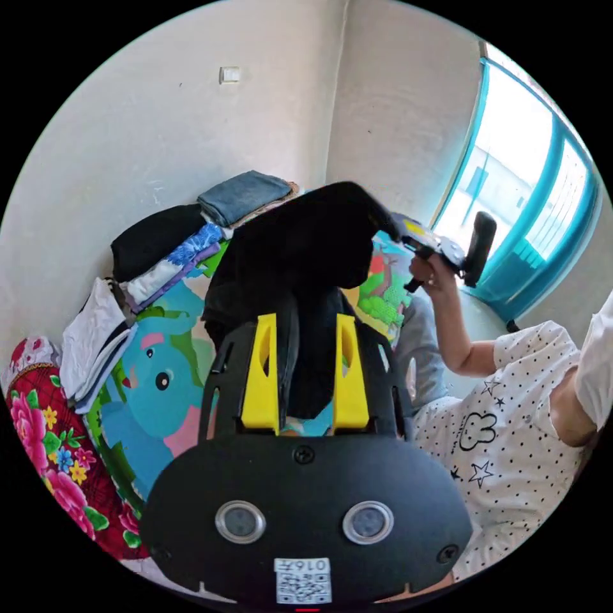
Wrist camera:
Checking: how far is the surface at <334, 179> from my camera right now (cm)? 145.5 cm
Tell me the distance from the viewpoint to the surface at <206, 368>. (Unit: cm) 40.8 cm
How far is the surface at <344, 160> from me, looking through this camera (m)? 1.262 m
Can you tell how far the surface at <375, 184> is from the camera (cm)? 131.1 cm
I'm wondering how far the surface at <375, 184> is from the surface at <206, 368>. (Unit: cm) 179.7 cm
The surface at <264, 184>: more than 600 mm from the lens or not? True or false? True
